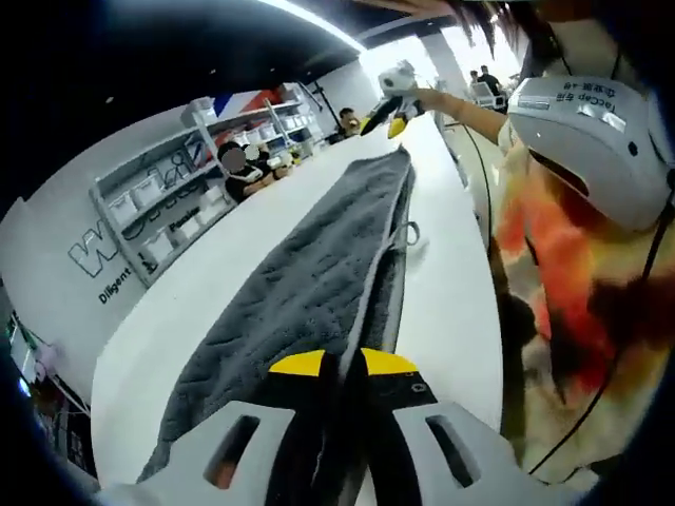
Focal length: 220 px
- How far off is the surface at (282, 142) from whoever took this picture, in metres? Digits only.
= 3.802
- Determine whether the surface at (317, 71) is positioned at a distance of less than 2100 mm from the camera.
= no
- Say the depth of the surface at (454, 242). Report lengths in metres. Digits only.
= 0.176
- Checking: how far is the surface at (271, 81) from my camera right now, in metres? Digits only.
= 3.699
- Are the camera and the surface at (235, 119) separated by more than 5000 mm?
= no
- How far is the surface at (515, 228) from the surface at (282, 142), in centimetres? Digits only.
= 434.6
